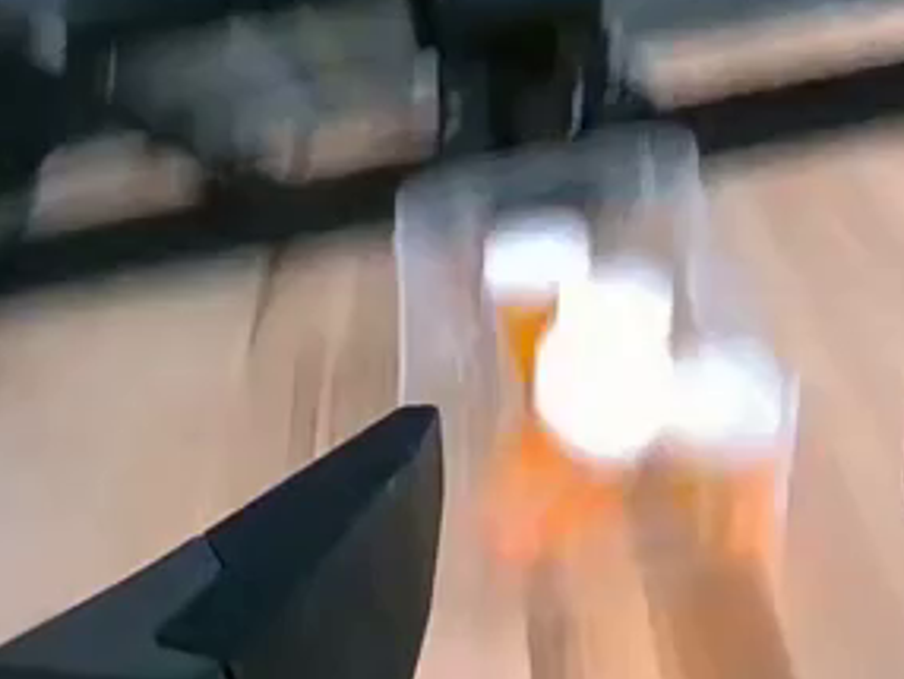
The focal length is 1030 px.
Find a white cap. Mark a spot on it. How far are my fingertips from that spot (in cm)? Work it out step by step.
Where the fingertips would meet: pixel (692, 441), depth ~ 10.9 cm
White cap: pixel (542, 241), depth ~ 44.6 cm
Forward = object depth - fingertip depth = 44.6 - 10.9 = 33.7 cm
Right of the fingertips ~ -3.3 cm
Down from the fingertips ~ -3.0 cm
Total distance = sqrt(forward**2 + right**2 + down**2) = sqrt(33.7**2 + (-3.3)**2 + (-3.0)**2) = 34.0 cm
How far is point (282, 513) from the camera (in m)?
0.078
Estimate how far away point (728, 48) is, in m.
0.743
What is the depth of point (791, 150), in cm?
62.6
